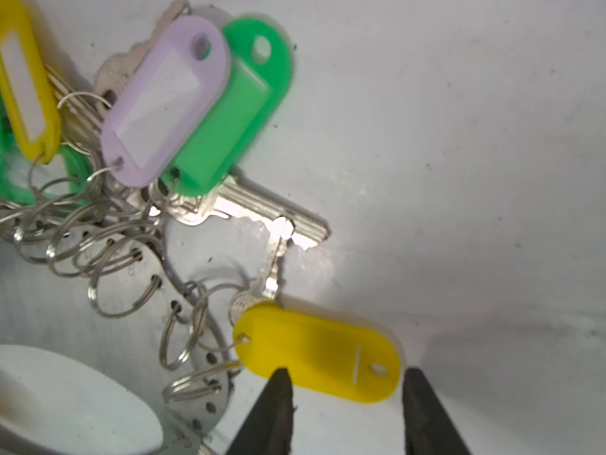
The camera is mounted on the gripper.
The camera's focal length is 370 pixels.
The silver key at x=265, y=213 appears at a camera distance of 104 mm.
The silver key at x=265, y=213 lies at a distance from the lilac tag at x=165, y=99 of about 38 mm.
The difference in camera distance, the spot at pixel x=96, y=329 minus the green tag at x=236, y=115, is 50 mm.
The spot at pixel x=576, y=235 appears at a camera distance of 77 mm.
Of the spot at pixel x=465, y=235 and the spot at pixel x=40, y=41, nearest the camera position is the spot at pixel x=465, y=235.
